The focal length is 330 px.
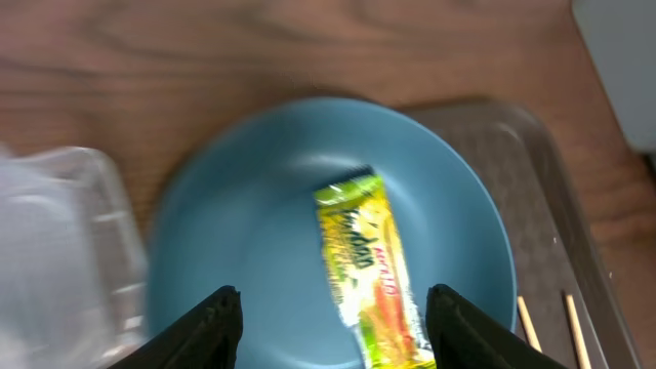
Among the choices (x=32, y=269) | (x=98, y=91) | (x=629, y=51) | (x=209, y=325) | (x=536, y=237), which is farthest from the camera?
(x=629, y=51)

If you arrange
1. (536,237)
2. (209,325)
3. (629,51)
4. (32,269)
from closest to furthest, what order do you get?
(209,325)
(32,269)
(536,237)
(629,51)

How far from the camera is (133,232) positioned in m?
0.208

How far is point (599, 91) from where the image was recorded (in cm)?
31.2

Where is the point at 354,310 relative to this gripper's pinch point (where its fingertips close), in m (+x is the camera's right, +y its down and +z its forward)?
(0.015, 0.041, 0.103)

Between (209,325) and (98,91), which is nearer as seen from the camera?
(209,325)

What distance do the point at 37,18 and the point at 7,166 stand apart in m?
0.112

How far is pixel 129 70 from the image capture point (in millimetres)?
237

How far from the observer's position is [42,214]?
19.9 centimetres

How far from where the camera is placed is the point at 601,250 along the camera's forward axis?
27.1 cm

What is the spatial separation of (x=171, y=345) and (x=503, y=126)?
0.290 metres

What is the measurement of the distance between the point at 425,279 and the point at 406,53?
0.609 ft

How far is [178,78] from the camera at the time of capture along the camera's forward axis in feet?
0.796

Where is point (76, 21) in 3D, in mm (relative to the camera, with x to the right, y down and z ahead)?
(-184, -119, 239)

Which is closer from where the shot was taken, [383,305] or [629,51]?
[383,305]

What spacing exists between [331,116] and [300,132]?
0.072ft

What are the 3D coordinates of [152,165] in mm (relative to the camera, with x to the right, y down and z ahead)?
(-120, -13, 223)

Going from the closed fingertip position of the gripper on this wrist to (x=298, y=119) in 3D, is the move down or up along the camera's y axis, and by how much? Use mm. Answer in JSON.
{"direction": "up", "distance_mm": 74}

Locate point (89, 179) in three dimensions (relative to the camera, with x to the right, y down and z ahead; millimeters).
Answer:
(-153, -3, 209)

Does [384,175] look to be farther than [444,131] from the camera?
No

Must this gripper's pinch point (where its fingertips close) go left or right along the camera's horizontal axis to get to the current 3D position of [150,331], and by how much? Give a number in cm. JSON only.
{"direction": "left", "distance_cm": 8.4}

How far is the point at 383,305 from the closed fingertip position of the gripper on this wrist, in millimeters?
119

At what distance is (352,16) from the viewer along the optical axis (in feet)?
0.929

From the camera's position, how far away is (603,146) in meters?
0.297

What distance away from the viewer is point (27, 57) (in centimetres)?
22.7

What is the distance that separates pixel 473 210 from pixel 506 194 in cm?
7.6

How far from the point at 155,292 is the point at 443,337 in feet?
0.462
